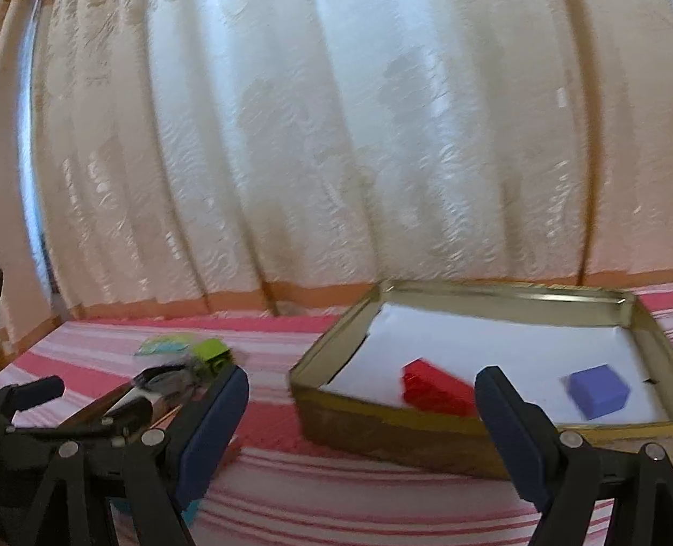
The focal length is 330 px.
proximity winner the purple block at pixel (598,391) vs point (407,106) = the purple block at pixel (598,391)
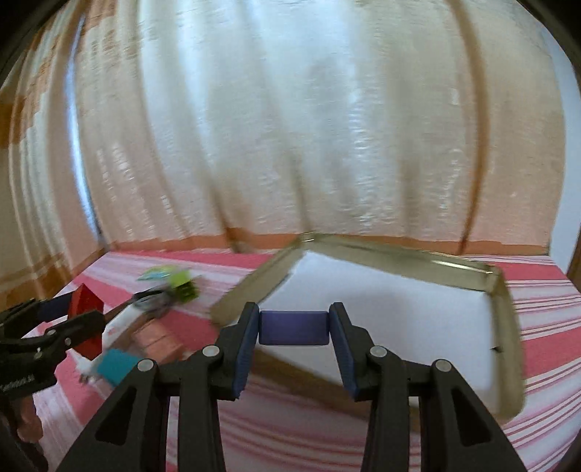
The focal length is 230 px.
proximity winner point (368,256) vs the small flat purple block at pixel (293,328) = the small flat purple block at pixel (293,328)
